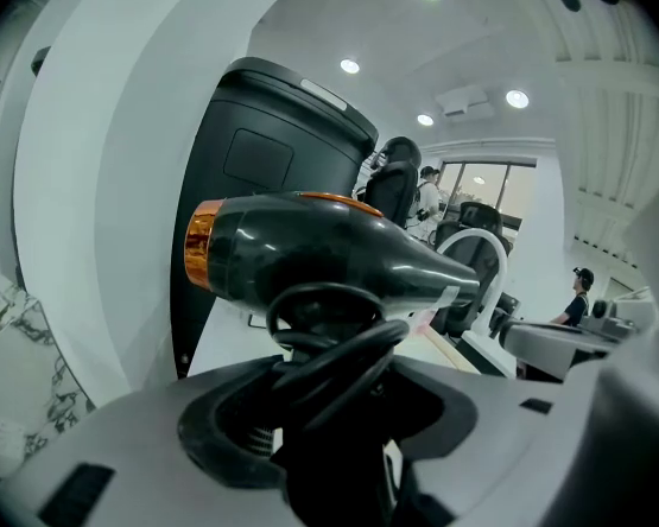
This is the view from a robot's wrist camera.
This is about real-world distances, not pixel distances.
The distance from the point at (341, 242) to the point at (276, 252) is 35 mm.
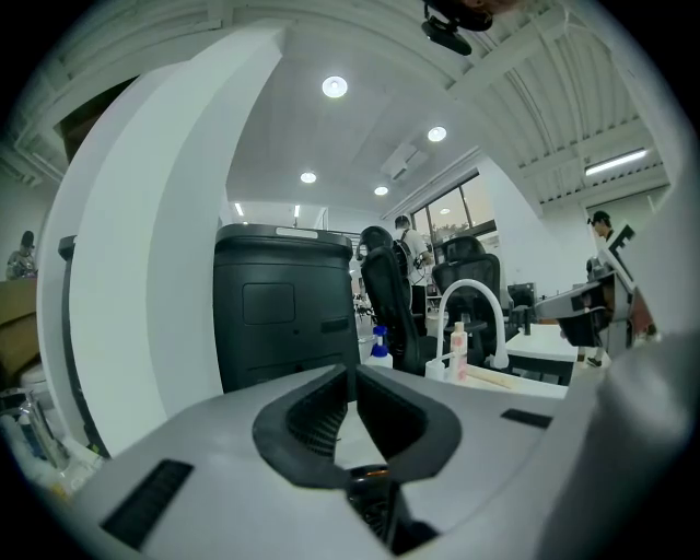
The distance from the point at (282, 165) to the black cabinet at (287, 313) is 5292 mm.
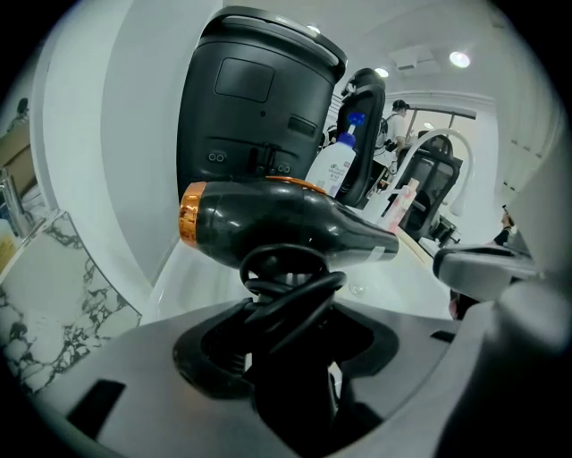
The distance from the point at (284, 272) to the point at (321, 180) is 241 mm.
